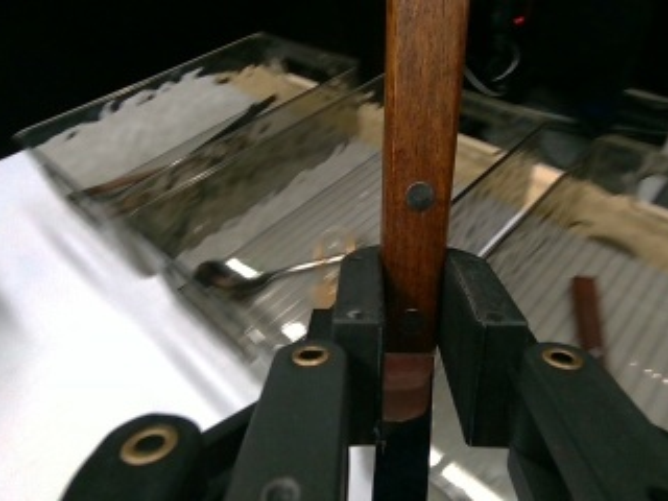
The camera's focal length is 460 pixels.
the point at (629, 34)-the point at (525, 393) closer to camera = the point at (525, 393)
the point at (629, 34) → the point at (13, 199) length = 147.7 cm
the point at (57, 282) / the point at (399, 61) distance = 37.9 cm
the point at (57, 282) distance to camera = 37.1 cm
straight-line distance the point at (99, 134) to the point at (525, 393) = 46.5 cm
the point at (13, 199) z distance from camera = 46.4 cm
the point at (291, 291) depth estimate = 33.2 cm
